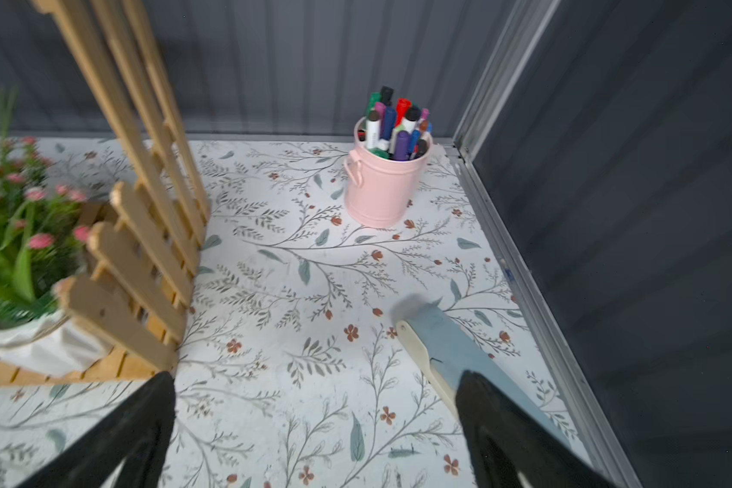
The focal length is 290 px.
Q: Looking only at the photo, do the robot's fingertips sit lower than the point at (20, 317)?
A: Yes.
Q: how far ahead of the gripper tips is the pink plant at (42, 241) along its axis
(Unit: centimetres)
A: Roughly 13.4 centimetres.
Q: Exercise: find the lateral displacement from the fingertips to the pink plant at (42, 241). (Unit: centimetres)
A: Approximately 22.2 centimetres to the left.
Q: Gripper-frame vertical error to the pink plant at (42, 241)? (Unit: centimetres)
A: It's 2.4 centimetres down in the gripper's frame.
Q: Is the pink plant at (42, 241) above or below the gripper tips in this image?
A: The pink plant at (42, 241) appears above the gripper tips in the image.
